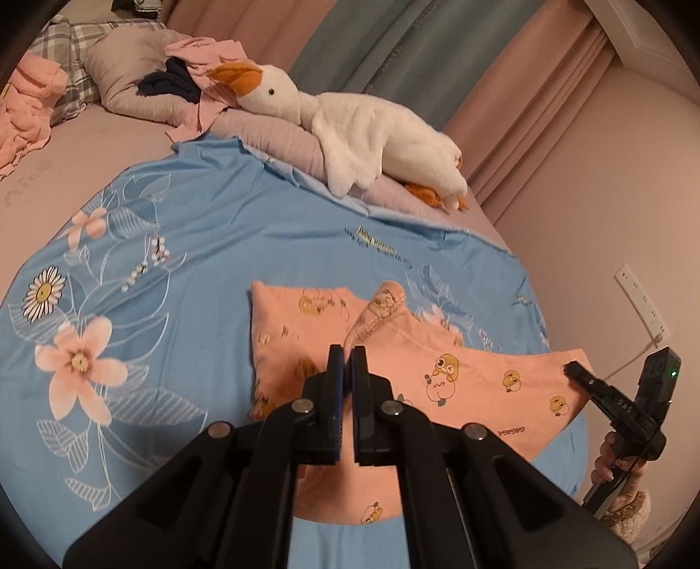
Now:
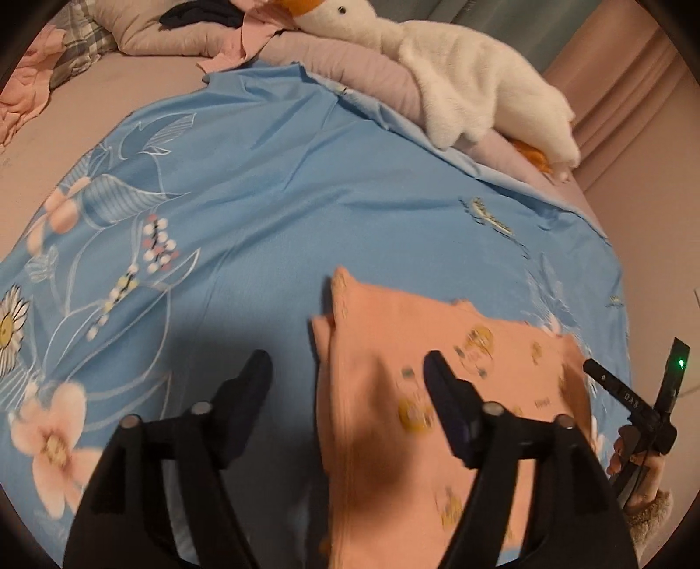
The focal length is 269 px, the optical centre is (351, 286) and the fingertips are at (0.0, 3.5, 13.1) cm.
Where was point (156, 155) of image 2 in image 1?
[154, 201]
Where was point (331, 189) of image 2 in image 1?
[257, 226]
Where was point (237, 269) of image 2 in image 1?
[204, 267]
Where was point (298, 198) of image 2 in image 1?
[237, 231]
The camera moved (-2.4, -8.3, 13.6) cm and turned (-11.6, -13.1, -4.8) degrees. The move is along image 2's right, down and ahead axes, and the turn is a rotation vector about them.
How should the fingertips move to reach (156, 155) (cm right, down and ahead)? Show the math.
Match in image 1: (154, 201)
Lens distortion: too large to triangulate
Estimated depth ≈ 16.1 cm
Right of the camera ≈ -16.3 cm
Down from the camera ≈ -11.0 cm
From the fingertips = (right, down, depth) - fingertips = (-16.3, -11.0, 16.1) - (0.0, 3.5, 13.1) = (-16.3, -14.5, 3.0) cm
Would the fingertips close on that exact spot? no
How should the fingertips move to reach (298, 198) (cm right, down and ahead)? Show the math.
Match in image 1: (237, 231)
Lens distortion: too large to triangulate
Estimated depth ≈ 19.8 cm
Right of the camera ≈ -4.1 cm
Down from the camera ≈ -6.8 cm
From the fingertips = (right, down, depth) - fingertips = (-4.1, -6.8, 19.8) - (0.0, 3.5, 13.1) = (-4.1, -10.3, 6.7) cm
Would the fingertips close on that exact spot? no
